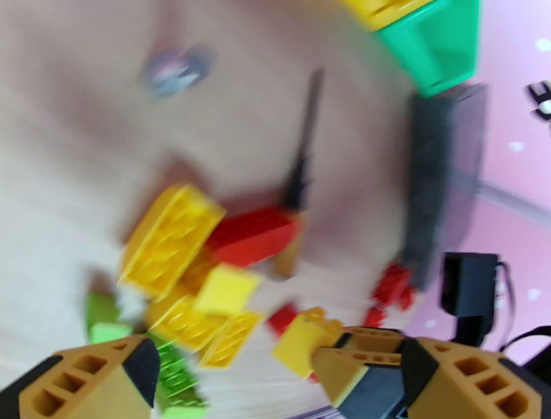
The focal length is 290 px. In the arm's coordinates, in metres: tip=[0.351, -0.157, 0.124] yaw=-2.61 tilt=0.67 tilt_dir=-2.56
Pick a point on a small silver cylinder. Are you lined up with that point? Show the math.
Small silver cylinder: pixel (175, 69)
Spot straight below the gripper: (176, 243)
Error right in the picture ≈ 0.011 m
Error up in the picture ≈ 0.093 m
Picture right, in the arm's axes = (cos(yaw), sin(yaw)) = (cos(-2.61), sin(-2.61)) = (-0.862, -0.507)
Picture up, in the arm's axes = (-sin(yaw), cos(yaw)) = (0.507, -0.862)
Move = error right · picture right + error up · picture up = 0.011 · (-0.862, -0.507) + 0.093 · (0.507, -0.862) = (0.038, -0.086) m
Target = tip + move = (0.351, -0.157) + (0.038, -0.086) = (0.389, -0.243) m
Distance to move = √(0.038² + (-0.086)²) = 0.094 m
Lined up (within 0.02 m)? 0.094 ≥ 0.02, so no
